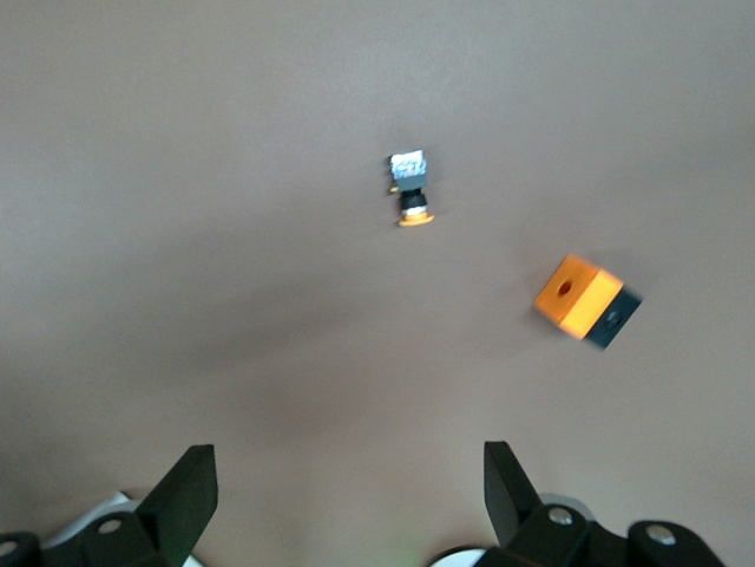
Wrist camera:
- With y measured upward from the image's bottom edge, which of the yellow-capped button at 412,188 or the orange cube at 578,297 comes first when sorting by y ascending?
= the orange cube
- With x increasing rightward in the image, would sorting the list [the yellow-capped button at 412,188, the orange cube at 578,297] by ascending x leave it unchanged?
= yes
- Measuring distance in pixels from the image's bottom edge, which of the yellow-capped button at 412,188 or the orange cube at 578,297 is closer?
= the orange cube
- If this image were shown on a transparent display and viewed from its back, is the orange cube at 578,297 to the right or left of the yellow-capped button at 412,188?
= left
